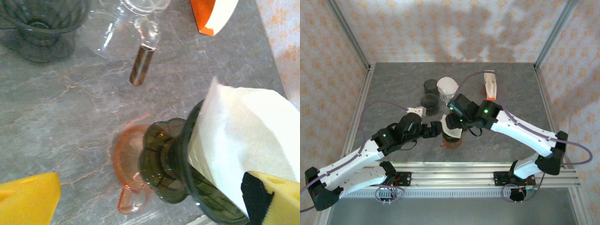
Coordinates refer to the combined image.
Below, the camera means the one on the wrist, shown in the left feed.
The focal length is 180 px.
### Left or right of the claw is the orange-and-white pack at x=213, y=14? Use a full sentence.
The side of the gripper that the orange-and-white pack at x=213, y=14 is on is the right.

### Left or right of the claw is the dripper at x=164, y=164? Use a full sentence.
The side of the gripper that the dripper at x=164, y=164 is on is the right.

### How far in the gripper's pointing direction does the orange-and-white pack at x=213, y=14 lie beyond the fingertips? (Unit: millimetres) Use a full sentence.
Projected onto the approach axis, the distance from the fingertips to the orange-and-white pack at x=213, y=14 comes to 393 millimetres.

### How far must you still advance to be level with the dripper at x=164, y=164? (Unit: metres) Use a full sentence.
In the gripper's forward direction, the gap from the tips to the dripper at x=164, y=164 measures 0.090 metres.

